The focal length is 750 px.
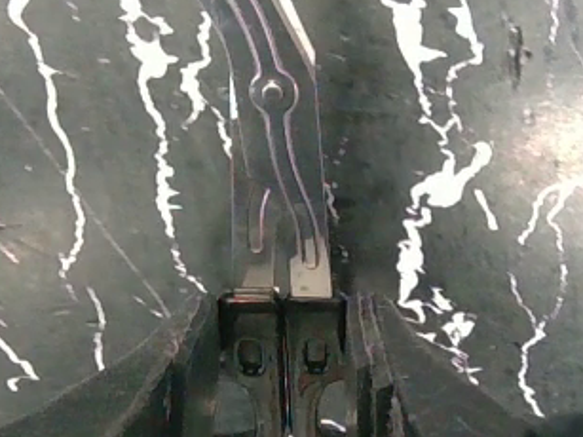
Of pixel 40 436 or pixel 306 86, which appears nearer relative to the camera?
pixel 40 436

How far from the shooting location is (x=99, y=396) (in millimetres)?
91

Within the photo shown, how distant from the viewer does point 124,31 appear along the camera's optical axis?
0.189 metres

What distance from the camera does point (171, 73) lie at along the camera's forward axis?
0.627 ft

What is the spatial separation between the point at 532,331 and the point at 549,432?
174 mm

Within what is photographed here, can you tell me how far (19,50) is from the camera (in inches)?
7.70

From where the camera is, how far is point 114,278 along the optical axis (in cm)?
21.3

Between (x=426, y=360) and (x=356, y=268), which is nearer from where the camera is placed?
(x=426, y=360)

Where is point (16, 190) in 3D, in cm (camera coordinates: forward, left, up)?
(21.0, 7.6, 0.8)

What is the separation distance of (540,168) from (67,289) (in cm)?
13.5

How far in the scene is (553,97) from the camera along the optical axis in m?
0.177

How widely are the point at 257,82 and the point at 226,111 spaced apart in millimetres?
65

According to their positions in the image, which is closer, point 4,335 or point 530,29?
point 530,29

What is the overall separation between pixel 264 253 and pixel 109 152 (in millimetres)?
76

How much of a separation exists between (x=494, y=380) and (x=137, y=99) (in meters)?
0.123

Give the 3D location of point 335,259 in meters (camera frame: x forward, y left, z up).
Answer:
(0.200, -0.012, -0.011)

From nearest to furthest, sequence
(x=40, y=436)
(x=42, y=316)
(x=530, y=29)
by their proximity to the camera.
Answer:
1. (x=40, y=436)
2. (x=530, y=29)
3. (x=42, y=316)

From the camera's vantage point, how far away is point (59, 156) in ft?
0.669

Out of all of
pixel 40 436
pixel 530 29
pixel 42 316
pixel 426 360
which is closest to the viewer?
pixel 40 436

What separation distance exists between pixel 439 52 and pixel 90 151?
95 millimetres

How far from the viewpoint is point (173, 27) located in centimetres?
18.7

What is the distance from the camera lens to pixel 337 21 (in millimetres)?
180

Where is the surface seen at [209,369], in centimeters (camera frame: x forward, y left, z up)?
(11.8, 1.3, -2.4)
